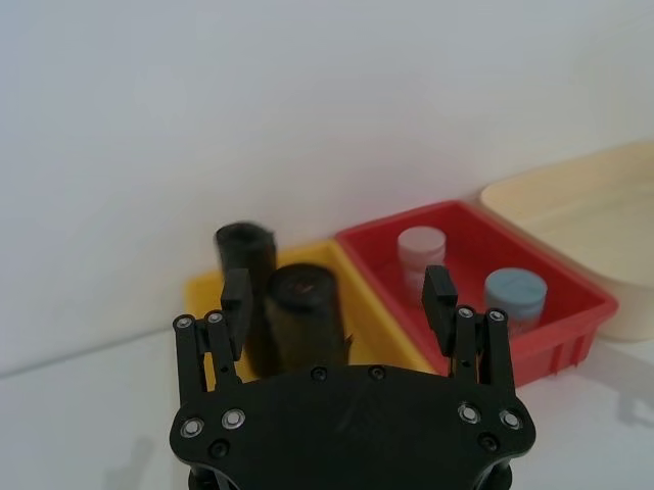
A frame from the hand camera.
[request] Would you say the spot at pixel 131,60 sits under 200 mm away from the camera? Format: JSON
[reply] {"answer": false}
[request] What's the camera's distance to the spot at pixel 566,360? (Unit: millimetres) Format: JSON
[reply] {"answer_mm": 363}
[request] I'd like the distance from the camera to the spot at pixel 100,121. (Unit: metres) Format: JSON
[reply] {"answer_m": 0.349}
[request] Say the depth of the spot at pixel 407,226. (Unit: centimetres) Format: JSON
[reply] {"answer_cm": 52.2}
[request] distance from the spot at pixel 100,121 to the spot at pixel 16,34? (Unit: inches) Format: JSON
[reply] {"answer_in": 3.1}
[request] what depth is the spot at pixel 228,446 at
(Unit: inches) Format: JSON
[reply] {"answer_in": 4.0}
